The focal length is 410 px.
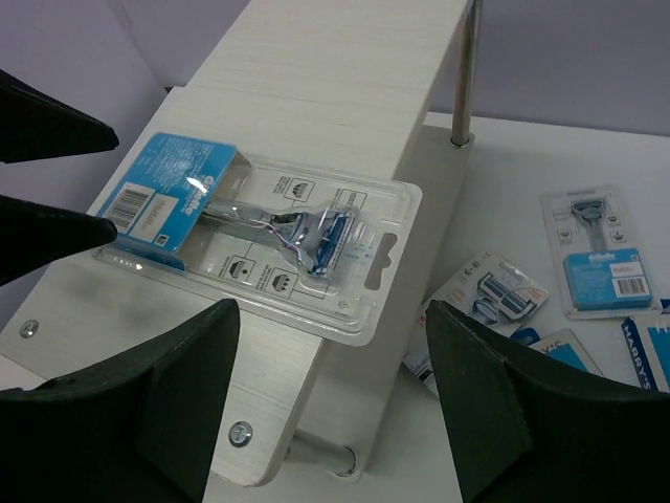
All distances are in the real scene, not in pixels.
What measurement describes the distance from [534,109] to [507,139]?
0.207 feet

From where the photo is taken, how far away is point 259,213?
0.239m

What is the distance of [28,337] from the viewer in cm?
25.1

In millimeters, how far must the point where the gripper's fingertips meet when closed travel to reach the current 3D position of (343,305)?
69

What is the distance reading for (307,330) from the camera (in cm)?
21.6

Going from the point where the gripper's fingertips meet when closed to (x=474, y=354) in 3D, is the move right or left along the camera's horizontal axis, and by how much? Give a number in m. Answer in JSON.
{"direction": "right", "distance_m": 0.035}

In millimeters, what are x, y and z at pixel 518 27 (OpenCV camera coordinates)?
(255, -305, 560)

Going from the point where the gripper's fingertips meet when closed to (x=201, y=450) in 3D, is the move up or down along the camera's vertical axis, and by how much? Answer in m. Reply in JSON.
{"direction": "down", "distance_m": 0.034}

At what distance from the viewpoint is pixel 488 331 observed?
0.351 ft

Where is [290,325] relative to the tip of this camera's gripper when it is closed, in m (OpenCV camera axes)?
(-0.020, 0.021, 0.070)

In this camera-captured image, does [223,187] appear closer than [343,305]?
No

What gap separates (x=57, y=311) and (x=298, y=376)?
16.6 centimetres

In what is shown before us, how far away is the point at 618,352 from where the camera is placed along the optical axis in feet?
1.607

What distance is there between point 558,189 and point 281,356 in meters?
0.559

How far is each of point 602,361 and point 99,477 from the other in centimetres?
56.5

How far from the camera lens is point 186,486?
3.80 inches

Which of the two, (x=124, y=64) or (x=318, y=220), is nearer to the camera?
(x=318, y=220)

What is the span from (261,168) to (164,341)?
0.630 feet

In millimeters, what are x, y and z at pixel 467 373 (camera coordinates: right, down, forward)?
(33, 30, 99)

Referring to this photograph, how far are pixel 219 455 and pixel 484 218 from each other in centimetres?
52.4

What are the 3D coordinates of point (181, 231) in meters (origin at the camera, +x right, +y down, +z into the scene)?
(-0.087, -0.011, 0.238)

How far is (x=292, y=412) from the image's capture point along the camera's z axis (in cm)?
19.9

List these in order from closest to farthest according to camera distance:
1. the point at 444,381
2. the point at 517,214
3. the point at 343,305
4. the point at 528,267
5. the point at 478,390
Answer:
the point at 478,390 → the point at 444,381 → the point at 343,305 → the point at 528,267 → the point at 517,214

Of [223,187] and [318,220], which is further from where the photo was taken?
[223,187]

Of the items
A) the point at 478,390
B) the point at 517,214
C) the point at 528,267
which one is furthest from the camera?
the point at 517,214

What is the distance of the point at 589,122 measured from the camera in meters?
0.645

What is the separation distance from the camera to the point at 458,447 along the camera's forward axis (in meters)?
0.108
